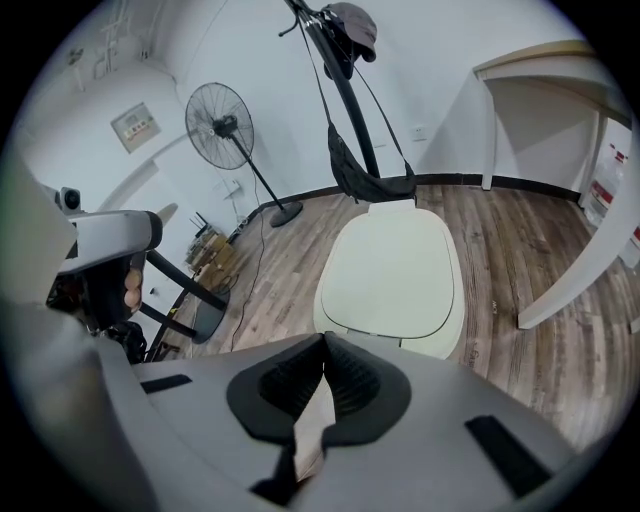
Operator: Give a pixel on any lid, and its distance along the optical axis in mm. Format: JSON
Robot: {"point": [395, 275], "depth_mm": 212}
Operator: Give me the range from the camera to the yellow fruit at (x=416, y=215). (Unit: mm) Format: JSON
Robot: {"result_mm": null}
